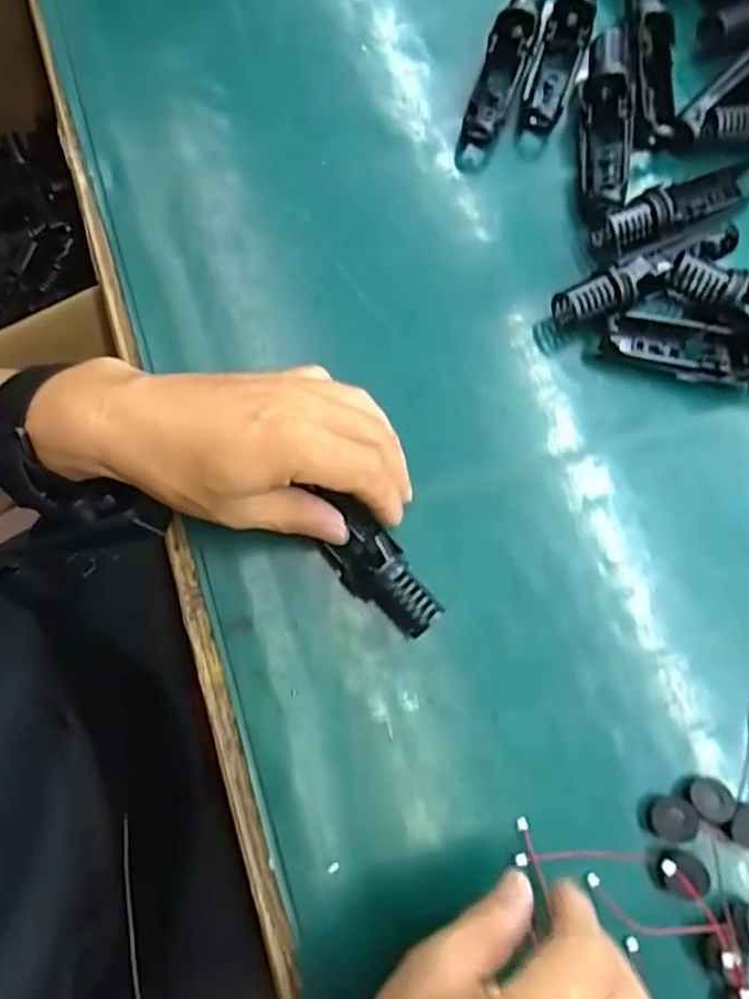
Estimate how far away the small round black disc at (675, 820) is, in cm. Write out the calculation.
Edge pixels: (645, 821), (700, 821)
Real size ~ 2.7 cm
Size in the image = 700 - 645 = 55 px
Focal length ~ 650 px
Distance from the camera = focal length * real size / size in the image = 650 * 2.7 / 55 = 31.9 cm
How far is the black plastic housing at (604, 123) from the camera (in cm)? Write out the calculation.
Edge pixels: (609, 28), (601, 219)
Real size ~ 12.2 cm
Size in the image = sqrt((609 - 601)**2 + (219 - 28)**2) = 191 px
Distance from the camera = focal length * real size / size in the image = 650 * 12.2 / 191 = 41.5 cm
